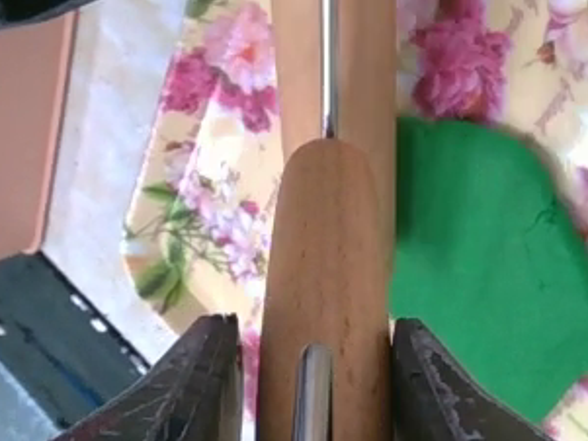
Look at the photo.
### How far is the point at (555, 143) from where the picture was taken? No need to be exact.
about 218 mm

### How far is the point at (75, 0) from where the picture was taken? No need to be exact.
about 244 mm

### How far is the point at (165, 38) from where the picture was taken? No need to be exact.
about 314 mm

### How far is the point at (71, 307) from where the picture was taken? No need to be exact.
about 449 mm

### How far is the point at (10, 47) from where the picture was taken? No need to be exact.
about 337 mm

### How far is the point at (311, 440) from where the picture was taken? No need to be exact.
about 94 mm

### Depth of the point at (473, 184) from the viewer? No need to be exact.
about 234 mm

### Estimate the distance that separates the point at (165, 38) and the point at (10, 47). No need to be exact.
about 68 mm

